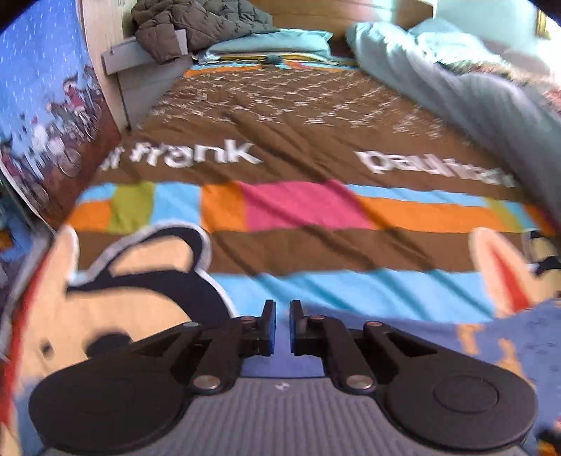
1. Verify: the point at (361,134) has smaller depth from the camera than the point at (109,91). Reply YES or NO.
YES
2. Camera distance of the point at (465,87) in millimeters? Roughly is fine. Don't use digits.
five hundred three millimetres
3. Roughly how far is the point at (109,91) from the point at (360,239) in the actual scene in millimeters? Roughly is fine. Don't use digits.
one thousand three hundred forty-one millimetres
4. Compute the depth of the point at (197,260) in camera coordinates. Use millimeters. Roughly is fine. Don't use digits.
two hundred forty-nine millimetres
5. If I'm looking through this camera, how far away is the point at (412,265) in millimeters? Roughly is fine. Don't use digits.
two hundred sixty millimetres
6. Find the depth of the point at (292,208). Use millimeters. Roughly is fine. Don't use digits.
three hundred ten millimetres
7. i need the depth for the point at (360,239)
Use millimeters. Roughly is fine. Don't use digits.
two hundred eighty-one millimetres
